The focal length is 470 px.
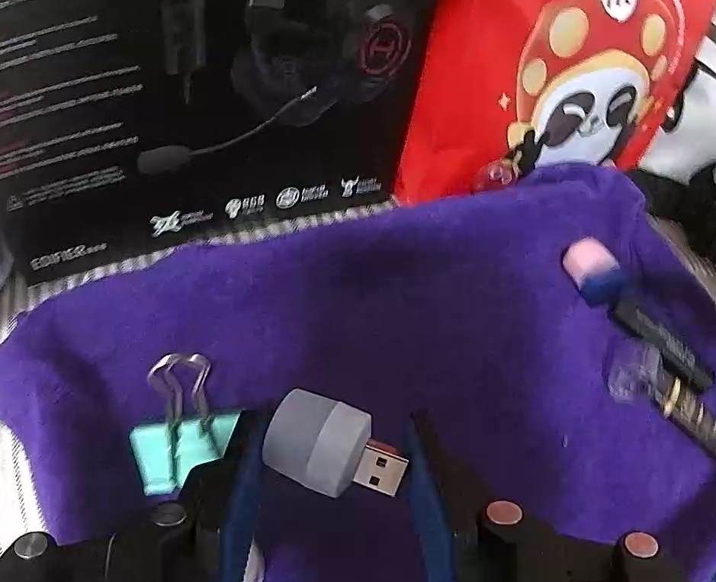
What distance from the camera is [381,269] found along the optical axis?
21.5cm

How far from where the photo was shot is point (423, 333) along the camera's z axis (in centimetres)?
21.1

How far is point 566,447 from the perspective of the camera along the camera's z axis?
18.7 centimetres

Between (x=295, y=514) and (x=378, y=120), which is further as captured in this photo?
(x=378, y=120)

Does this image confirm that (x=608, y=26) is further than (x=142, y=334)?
Yes

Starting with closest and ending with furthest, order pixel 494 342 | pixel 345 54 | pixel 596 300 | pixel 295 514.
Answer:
pixel 295 514 → pixel 345 54 → pixel 494 342 → pixel 596 300

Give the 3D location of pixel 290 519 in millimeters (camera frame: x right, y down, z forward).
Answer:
(-24, 82, 153)

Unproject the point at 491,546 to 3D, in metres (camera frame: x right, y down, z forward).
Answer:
(0.024, 0.044, 0.070)

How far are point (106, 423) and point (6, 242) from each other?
4.02 inches

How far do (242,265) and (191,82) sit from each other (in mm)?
77

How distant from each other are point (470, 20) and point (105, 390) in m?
0.216

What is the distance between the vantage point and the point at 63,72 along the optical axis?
132 mm

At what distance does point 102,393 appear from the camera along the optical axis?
0.155 m

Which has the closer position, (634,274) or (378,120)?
(378,120)

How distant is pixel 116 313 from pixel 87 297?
14 mm

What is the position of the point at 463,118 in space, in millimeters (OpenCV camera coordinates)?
(54, -87, 221)

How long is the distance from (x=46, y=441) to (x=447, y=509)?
12.8cm

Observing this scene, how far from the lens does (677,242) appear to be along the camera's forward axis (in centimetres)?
31.3

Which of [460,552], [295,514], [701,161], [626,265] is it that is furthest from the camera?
[701,161]

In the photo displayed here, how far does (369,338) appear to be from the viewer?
20.5 cm

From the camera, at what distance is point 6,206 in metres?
0.158

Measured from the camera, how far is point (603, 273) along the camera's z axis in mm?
237
